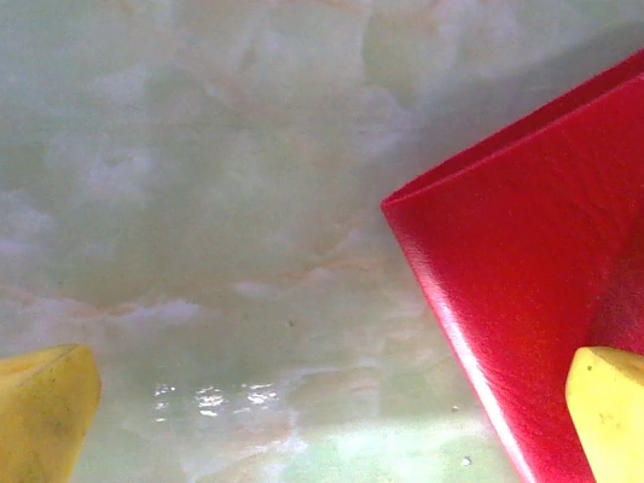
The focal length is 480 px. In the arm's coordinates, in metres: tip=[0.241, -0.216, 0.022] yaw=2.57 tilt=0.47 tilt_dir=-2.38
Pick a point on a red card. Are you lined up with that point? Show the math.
Red card: at (558, 238)
Going straight down, the gripper lands at: (326, 324)
Gap right in the picture ≈ 0.043 m
Gap up in the picture ≈ 0.022 m
Picture right, in the arm's axes = (cos(yaw), sin(yaw)) = (cos(2.57), sin(2.57)) = (-0.841, 0.541)
Picture up, in the arm's axes = (-sin(yaw), cos(yaw)) = (-0.541, -0.841)
Move = gap right * picture right + gap up * picture up = 0.043 * (-0.841, 0.541) + 0.022 * (-0.541, -0.841) = (-0.048, 0.005) m
New position = tip + move = (0.241, -0.216) + (-0.048, 0.005) = (0.193, -0.211) m
Length of the move = sqrt((-0.048)^2 + 0.005^2) = 0.048 m
Lined up (within 0.02 m)? 0.048 >= 0.02, so no
